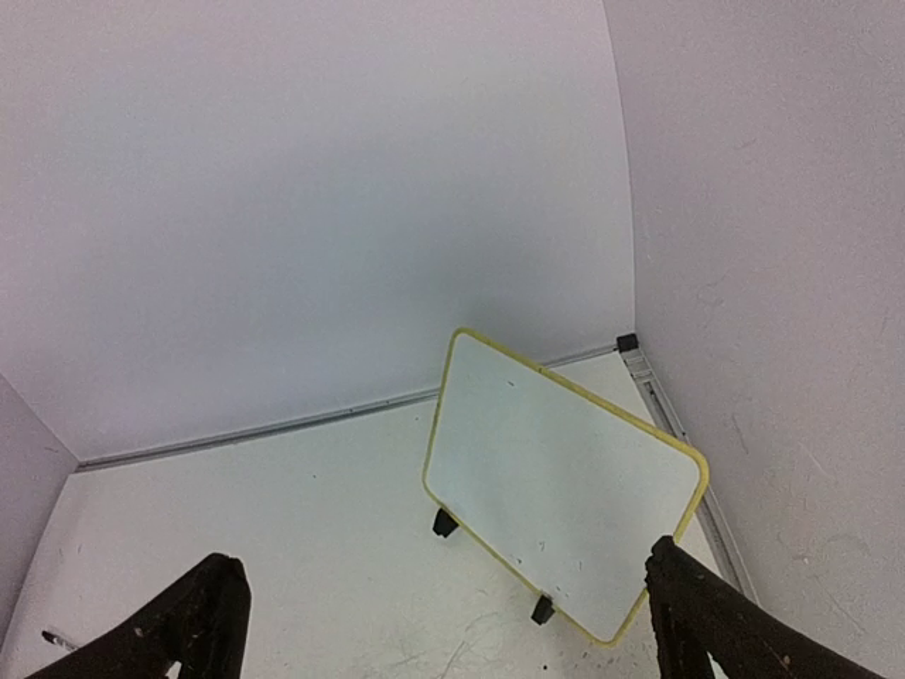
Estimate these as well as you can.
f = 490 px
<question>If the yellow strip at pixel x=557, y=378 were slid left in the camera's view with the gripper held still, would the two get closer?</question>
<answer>Yes.</answer>
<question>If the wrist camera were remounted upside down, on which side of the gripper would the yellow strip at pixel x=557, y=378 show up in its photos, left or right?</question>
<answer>Left.</answer>
